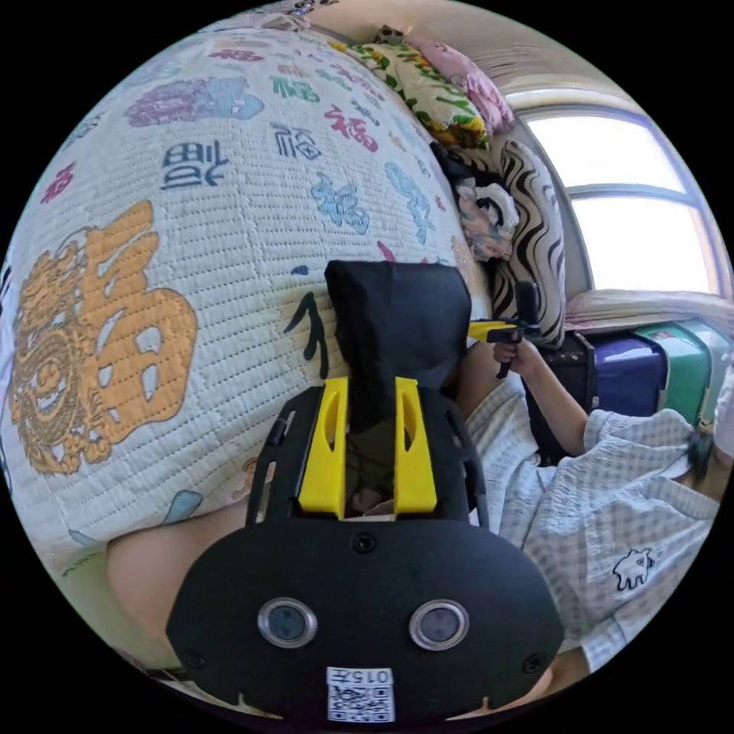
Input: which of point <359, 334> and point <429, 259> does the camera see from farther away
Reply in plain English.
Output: Point <429, 259>, I'd say.
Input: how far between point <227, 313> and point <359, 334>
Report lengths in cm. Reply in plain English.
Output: Estimated: 10.0 centimetres.
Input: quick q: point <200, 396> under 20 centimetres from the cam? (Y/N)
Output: Y
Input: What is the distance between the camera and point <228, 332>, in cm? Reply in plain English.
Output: Its depth is about 12.0 centimetres.
